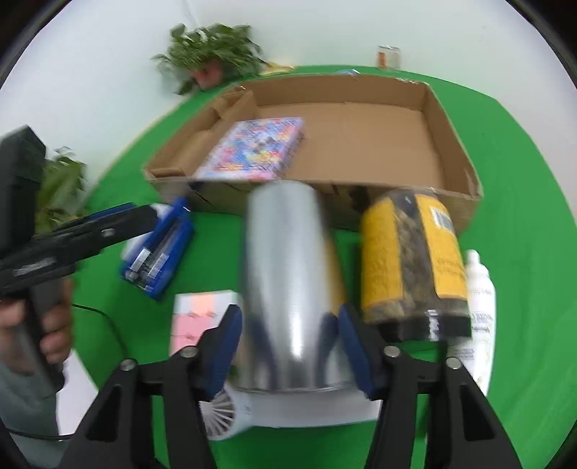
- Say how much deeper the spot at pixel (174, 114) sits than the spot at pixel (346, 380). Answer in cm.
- Approximately 66.1 cm.
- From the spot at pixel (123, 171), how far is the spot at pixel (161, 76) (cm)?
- It's about 68.4 cm.
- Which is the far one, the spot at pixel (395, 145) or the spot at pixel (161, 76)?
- It would be the spot at pixel (161, 76).
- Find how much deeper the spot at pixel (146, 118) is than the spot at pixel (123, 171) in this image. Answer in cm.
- Roughly 26.3 cm farther from the camera.
